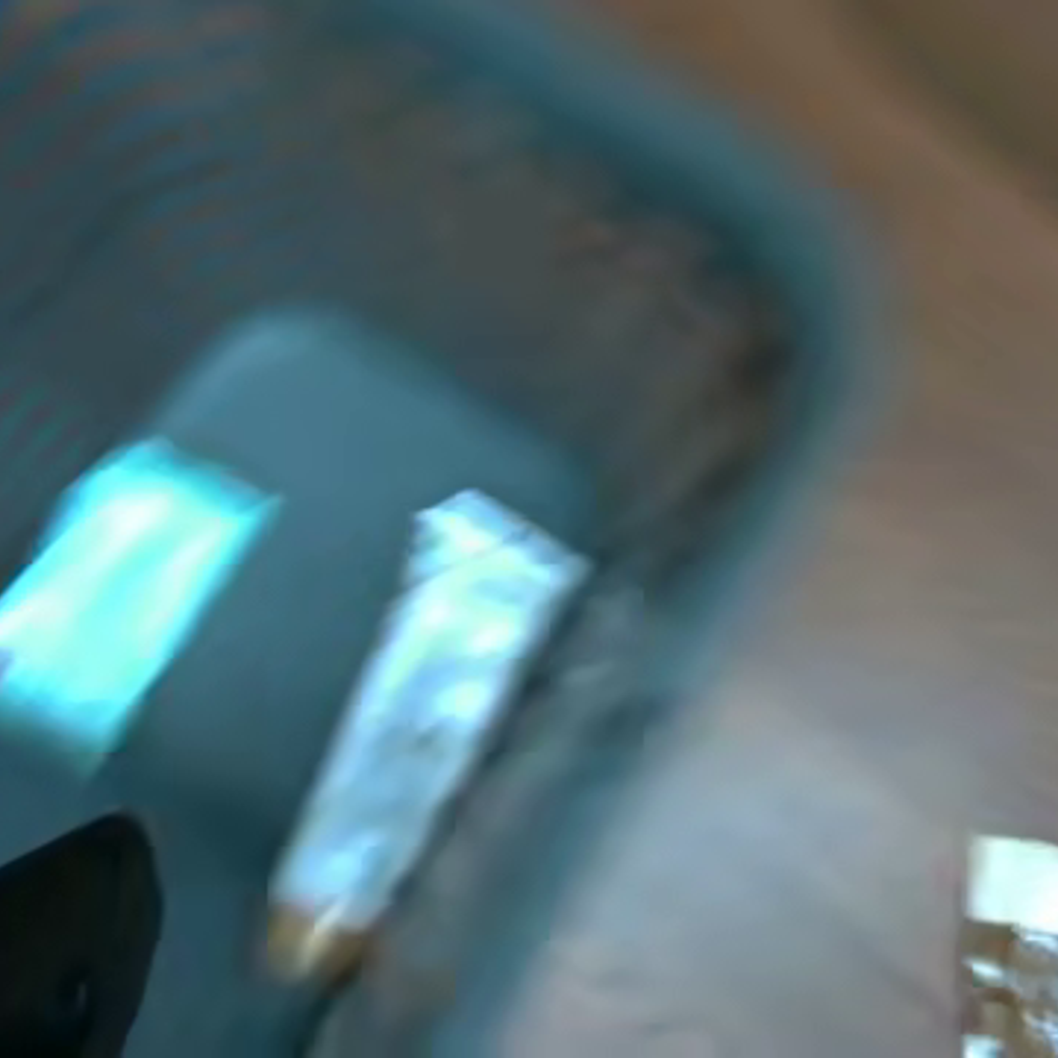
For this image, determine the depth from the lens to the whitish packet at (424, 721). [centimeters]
approx. 45.3 cm
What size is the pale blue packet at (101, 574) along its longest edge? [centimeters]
approx. 15.3 cm
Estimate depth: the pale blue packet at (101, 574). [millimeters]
approx. 446 mm
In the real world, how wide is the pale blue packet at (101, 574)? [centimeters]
approx. 8.0 cm
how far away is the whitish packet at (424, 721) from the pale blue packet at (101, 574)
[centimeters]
approx. 16.7 cm
